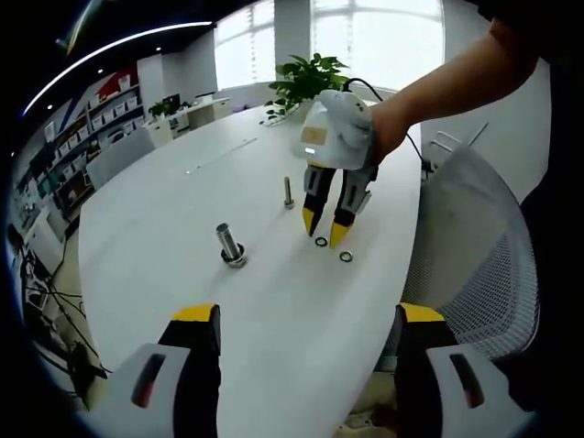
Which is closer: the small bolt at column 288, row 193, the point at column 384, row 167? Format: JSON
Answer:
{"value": "small bolt at column 288, row 193"}
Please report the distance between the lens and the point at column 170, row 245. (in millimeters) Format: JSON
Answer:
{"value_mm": 306}
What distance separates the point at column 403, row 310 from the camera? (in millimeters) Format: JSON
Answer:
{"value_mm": 90}
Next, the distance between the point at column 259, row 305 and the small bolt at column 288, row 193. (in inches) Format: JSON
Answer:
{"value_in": 7.7}
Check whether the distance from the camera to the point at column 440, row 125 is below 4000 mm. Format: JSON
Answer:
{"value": true}
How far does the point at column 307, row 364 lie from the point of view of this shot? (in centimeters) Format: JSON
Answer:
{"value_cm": 16.5}
